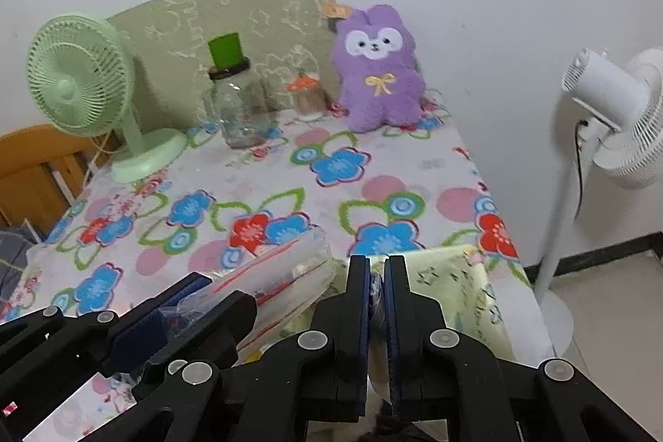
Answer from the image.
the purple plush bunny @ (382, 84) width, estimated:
0.123 m
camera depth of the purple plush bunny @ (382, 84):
0.548 m
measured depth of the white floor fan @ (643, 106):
0.514 m
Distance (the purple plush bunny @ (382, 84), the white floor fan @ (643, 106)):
0.467 m
